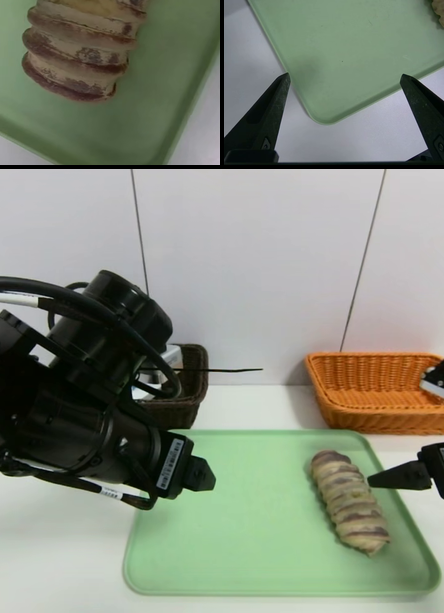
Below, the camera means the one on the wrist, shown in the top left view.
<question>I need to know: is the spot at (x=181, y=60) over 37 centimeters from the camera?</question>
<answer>no</answer>
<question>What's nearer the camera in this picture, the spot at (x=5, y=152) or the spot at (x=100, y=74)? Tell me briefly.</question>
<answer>The spot at (x=100, y=74).</answer>
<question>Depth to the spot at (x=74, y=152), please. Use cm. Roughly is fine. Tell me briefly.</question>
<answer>It's roughly 23 centimeters from the lens.</answer>
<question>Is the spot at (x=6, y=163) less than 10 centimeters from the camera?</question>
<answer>no</answer>
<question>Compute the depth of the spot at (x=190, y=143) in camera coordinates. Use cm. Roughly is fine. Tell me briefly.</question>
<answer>Estimated at 21 centimeters.</answer>
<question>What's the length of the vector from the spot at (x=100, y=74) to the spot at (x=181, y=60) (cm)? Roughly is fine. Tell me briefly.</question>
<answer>Close to 6 centimeters.</answer>
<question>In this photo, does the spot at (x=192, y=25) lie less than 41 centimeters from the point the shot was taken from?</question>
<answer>yes</answer>
